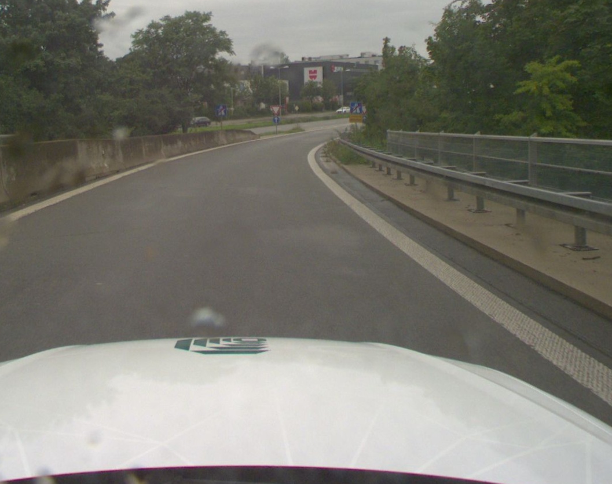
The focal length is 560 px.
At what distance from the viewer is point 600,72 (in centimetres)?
1463

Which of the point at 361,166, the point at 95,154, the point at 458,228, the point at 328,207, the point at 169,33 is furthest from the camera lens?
the point at 169,33

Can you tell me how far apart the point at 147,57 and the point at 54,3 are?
1693 cm

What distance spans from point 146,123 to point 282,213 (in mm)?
23338

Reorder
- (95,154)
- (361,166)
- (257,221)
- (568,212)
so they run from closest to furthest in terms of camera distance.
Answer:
(568,212), (257,221), (95,154), (361,166)

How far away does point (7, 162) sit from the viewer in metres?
9.43

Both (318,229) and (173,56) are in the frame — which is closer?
(318,229)

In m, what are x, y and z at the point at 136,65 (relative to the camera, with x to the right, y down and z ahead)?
(-10.67, -10.78, 32.91)

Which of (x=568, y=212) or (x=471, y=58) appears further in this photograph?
(x=471, y=58)

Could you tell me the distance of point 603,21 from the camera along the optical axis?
15637 millimetres

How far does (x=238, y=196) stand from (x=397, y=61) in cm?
2406

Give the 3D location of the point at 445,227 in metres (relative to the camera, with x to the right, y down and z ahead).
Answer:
(1.92, -0.26, 8.60)

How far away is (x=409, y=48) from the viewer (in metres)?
33.7

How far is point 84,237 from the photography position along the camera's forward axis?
24.3 feet

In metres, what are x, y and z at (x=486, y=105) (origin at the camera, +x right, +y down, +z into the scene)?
(4.73, -3.65, 15.69)

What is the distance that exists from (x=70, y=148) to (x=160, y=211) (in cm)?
481

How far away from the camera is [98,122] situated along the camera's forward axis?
18625 mm

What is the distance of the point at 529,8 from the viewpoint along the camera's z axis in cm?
1538

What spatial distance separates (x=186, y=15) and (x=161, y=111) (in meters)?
10.8

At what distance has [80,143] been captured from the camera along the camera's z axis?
532 inches

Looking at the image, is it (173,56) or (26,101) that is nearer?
(26,101)

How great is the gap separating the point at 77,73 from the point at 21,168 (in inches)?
393

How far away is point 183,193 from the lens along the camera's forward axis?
11929 mm
